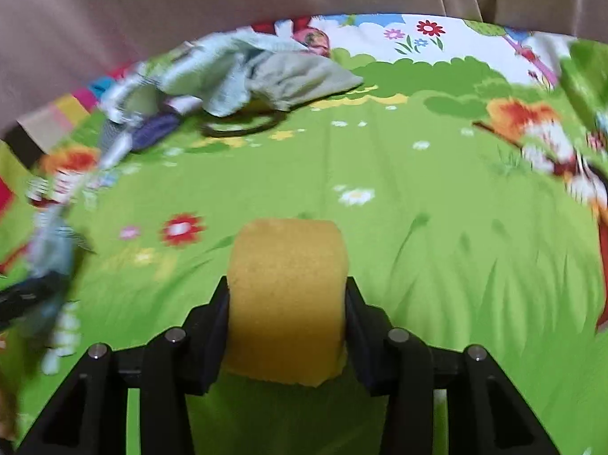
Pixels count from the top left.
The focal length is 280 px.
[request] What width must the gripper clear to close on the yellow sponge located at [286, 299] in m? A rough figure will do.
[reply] Approximately 0.04 metres
